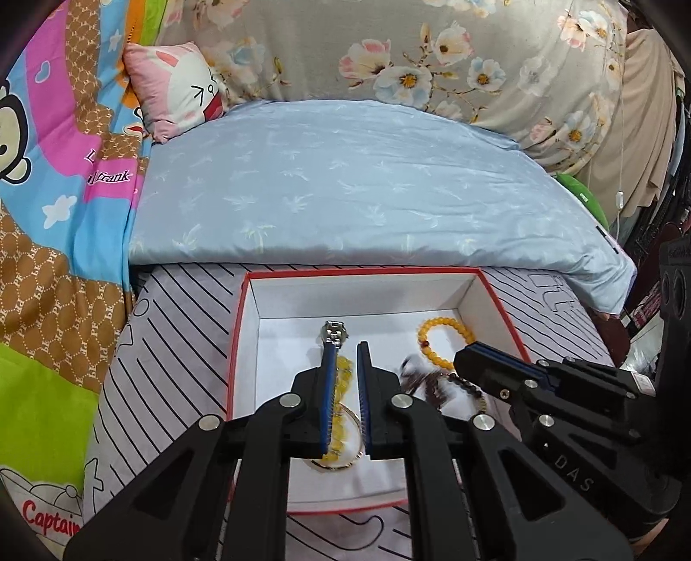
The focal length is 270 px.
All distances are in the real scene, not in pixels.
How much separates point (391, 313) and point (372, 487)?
176mm

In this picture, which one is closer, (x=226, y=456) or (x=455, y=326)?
(x=226, y=456)

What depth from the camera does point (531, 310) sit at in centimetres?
30.0

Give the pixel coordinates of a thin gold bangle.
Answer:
(341, 462)

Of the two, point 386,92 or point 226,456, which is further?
point 386,92

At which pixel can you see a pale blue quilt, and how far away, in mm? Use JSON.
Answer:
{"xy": [346, 186], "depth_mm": 396}

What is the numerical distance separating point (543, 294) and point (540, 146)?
38.25 inches

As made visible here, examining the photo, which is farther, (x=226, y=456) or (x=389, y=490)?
(x=389, y=490)

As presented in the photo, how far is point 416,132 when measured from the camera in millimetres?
720

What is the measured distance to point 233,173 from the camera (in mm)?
396

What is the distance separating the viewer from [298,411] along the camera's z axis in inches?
2.94

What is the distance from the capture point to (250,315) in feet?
0.717

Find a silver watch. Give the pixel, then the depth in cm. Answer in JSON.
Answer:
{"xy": [335, 335], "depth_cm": 22.5}

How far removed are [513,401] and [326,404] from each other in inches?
3.33

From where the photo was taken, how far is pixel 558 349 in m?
0.257

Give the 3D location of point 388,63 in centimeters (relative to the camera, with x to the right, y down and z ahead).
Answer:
(15.1, -77.6, 70.6)

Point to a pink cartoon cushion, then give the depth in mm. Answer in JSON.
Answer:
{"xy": [173, 91], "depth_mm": 468}

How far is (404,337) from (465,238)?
17.2 centimetres

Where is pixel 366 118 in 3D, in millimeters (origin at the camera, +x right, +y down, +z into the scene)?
(68, -523, 744)

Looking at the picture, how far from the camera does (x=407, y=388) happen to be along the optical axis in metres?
0.221

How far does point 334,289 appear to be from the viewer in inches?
9.49
